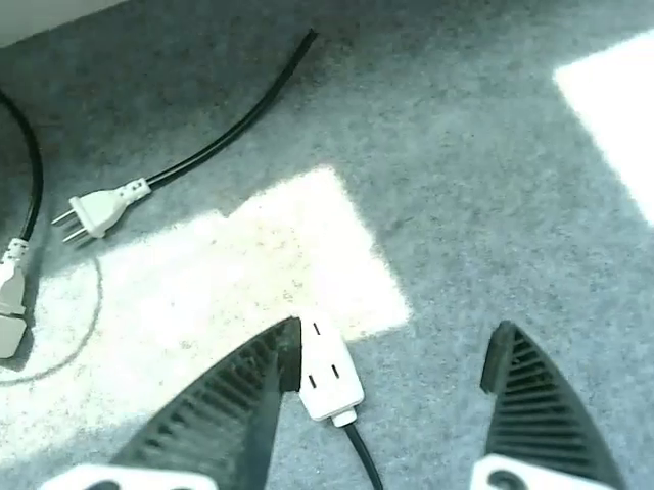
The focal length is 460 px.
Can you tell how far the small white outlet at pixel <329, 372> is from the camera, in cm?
23 centimetres
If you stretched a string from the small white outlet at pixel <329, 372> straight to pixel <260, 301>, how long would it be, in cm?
5 centimetres
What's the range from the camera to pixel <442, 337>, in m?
0.24 metres
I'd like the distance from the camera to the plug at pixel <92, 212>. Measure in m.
0.24 metres
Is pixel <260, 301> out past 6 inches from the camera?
Yes
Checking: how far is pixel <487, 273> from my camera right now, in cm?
25 centimetres
